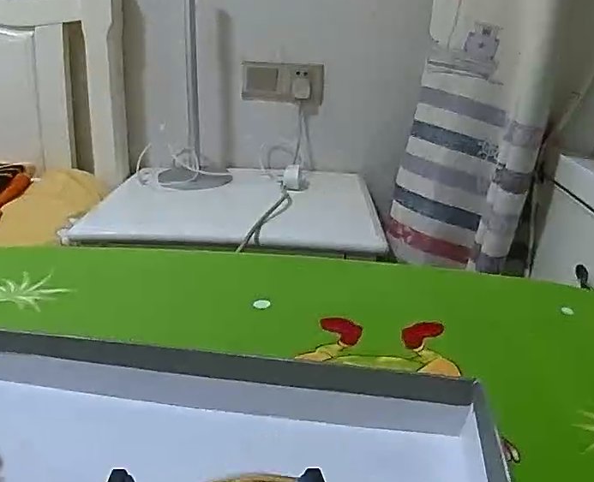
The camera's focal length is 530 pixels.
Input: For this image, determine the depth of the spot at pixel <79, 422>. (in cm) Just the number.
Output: 20.9
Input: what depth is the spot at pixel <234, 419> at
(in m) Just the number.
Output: 0.220
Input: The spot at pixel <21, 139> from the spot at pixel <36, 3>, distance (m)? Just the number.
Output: 0.338
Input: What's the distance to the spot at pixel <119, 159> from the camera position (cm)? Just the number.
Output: 115.9
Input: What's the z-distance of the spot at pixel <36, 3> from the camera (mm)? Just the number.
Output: 1007
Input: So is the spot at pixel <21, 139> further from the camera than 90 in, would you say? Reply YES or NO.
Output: NO.
